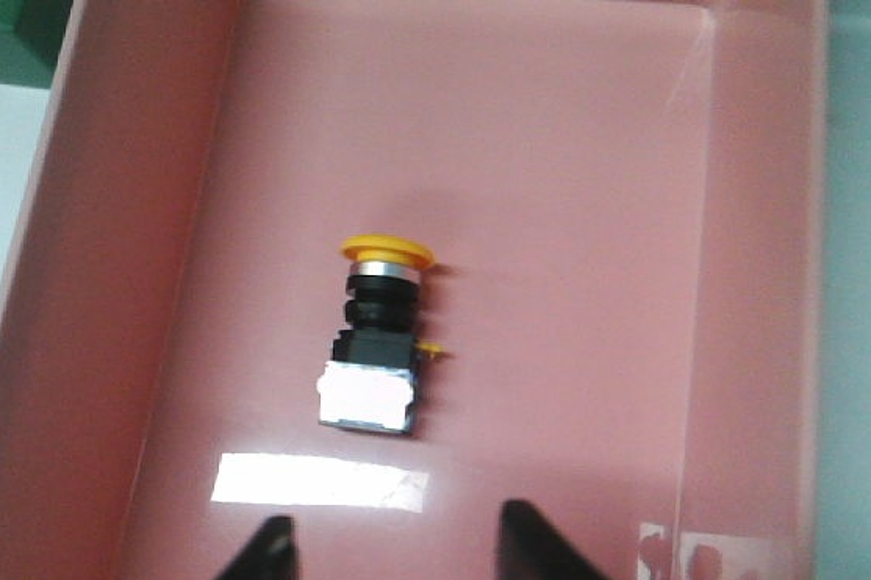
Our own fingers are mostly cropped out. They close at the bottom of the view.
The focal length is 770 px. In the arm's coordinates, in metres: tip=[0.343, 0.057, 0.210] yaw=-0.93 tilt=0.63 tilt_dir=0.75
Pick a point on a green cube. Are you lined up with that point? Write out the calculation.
Green cube: pixel (10, 39)
Where the gripper would land if lowered vertically: (450, 569)
Error right in the image ~ -0.176 m
Error up in the image ~ 0.220 m
Image right, in the arm's axes = (cos(yaw), sin(yaw)) = (cos(-0.93), sin(-0.93)) = (0.598, -0.802)
Image up, in the arm's axes = (-sin(yaw), cos(yaw)) = (0.802, 0.598)
Move = error right * image right + error up * image up = -0.176 * (0.598, -0.802) + 0.220 * (0.802, 0.598) = (0.071, 0.273) m
Target = tip + move = (0.343, 0.057) + (0.071, 0.273) = (0.414, 0.330) m
Distance to move = sqrt(0.071**2 + 0.273**2) = 0.282 m
Lined up (within 0.02 m)? 0.282 >= 0.02, so no
